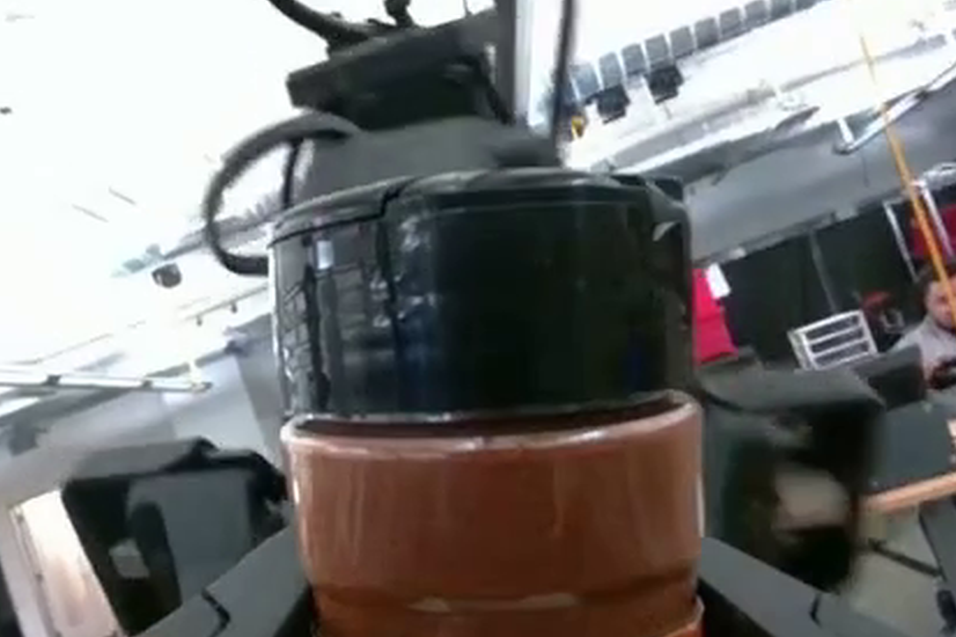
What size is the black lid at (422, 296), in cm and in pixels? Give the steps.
True size ≈ 3.9 cm
Edges: (277, 305), (688, 282)
Size in the image = sqrt((688 - 277)^2 + (305 - 282)^2) = 412 px
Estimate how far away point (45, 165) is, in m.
3.418
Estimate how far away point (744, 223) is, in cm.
453.7
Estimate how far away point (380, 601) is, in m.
0.065
